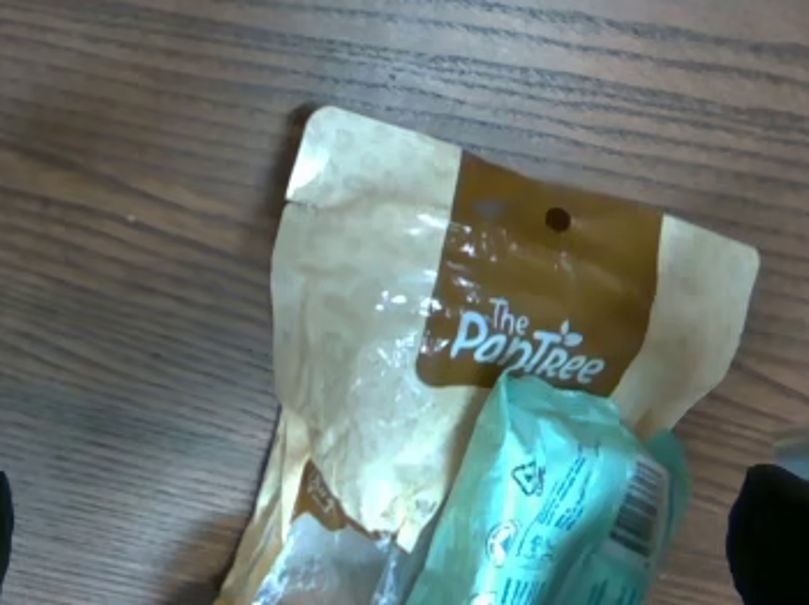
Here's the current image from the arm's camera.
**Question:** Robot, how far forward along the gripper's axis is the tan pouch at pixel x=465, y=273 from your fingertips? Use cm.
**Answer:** About 10.5 cm.

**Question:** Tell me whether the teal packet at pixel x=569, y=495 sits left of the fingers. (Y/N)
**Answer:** N

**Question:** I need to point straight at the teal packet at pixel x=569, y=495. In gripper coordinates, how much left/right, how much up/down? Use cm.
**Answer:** Move 5.6 cm right and 7.9 cm down.

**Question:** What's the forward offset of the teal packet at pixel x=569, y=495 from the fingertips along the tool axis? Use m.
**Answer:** 0.079 m more.

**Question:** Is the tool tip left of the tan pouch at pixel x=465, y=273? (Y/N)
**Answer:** Y

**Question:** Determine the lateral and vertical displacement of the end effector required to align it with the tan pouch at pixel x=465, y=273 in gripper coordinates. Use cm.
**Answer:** It's 2.8 cm right and 2.6 cm down in the gripper's frame.

